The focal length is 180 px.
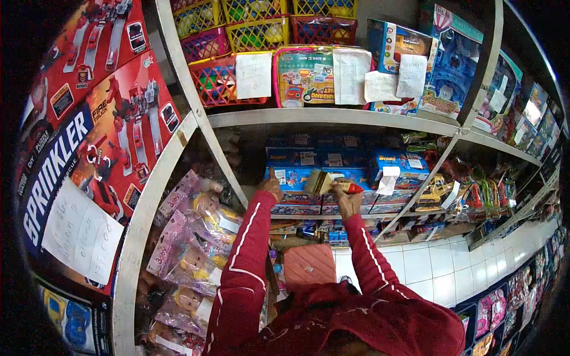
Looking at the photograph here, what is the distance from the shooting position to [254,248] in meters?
0.388

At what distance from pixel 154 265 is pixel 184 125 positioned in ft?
1.419

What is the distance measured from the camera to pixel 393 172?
1.694 ft

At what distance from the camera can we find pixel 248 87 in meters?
0.298

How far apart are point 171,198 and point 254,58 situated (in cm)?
54.8

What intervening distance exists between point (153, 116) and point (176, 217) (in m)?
0.428

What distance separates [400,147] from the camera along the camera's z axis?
2.463ft

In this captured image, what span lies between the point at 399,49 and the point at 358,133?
1.817 ft

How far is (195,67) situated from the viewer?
29.5cm

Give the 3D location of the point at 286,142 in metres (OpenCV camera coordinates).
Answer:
(-0.039, -0.175, 0.760)

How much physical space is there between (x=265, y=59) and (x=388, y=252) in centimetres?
152.2

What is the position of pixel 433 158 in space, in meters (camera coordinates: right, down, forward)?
(0.718, -0.136, 0.742)

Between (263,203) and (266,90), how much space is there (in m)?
0.270

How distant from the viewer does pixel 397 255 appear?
128.8 cm

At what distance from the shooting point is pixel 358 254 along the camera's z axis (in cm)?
41.3

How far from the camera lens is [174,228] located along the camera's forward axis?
0.497m

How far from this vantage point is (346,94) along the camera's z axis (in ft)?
1.116

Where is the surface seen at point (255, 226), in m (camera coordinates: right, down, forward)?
(-0.093, 0.099, 0.415)
